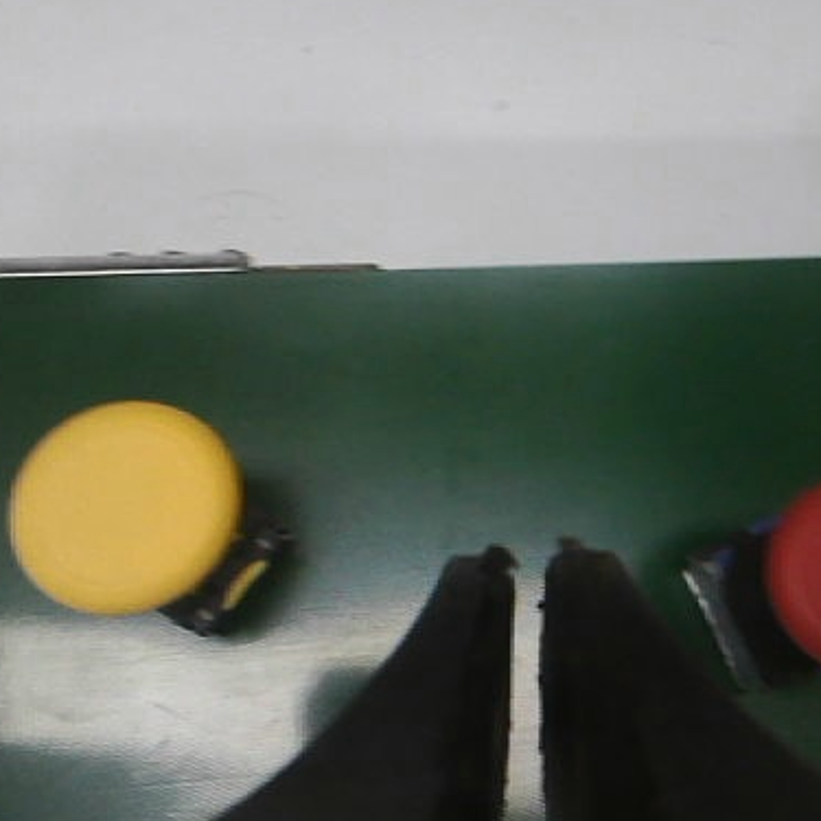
[request] What gripper opening do I need for the yellow button? Reply in plain English.
[reply] For the yellow button, the width is 4.3 centimetres.
[request] How far does the camera sit from the yellow button? Reply in plain English.
[reply] By my estimate, the yellow button is 21.4 centimetres from the camera.
